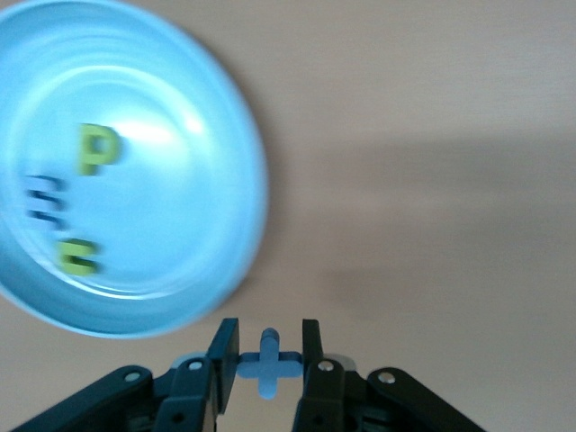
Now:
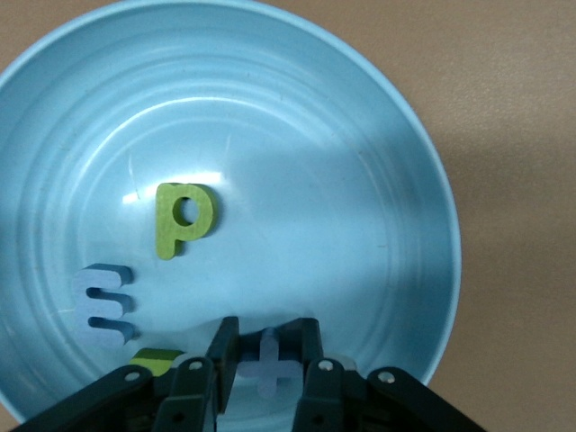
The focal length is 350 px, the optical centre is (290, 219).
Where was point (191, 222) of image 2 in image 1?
[101, 152]
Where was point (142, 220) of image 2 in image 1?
[68, 147]
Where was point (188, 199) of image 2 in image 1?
[99, 136]
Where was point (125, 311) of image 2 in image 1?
[56, 210]
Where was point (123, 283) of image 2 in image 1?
[55, 189]
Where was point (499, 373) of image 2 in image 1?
[307, 284]
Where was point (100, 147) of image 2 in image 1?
[42, 92]
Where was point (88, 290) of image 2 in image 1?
[31, 191]
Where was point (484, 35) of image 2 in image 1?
[309, 43]
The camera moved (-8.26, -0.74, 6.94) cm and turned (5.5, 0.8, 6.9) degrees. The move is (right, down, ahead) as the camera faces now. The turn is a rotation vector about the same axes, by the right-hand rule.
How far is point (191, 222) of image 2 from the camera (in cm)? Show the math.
Match in image 1: (101, 152)
Lens distortion: small
Without the rotation = (101, 152) rotated by (-5.5, -0.8, -6.9) degrees = (92, 209)
Shift in x = 92 - 191 = -99 px
Pixels from centre = 92 - 290 = -198 px
Depth = (focal length * move right - pixels from centre * move ahead) / shift = (350 * (-8.26) - (-198) * 6.94) / (-99) = (-2891 - (-1374.12)) / (-99) = -1516.88 / (-99) = 15.3 cm
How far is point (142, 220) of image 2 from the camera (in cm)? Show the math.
Match in image 1: (68, 147)
Lens distortion: small
Without the rotation = (68, 147) rotated by (-5.5, -0.8, -6.9) degrees = (59, 208)
Shift in x = 59 - 142 = -83 px
Pixels from centre = 59 - 290 = -231 px
Depth = (focal length * move right - pixels from centre * move ahead) / shift = (350 * (-8.26) - (-231) * 6.94) / (-83) = (-2891 - (-1603.14)) / (-83) = -1287.86 / (-83) = 15.5 cm
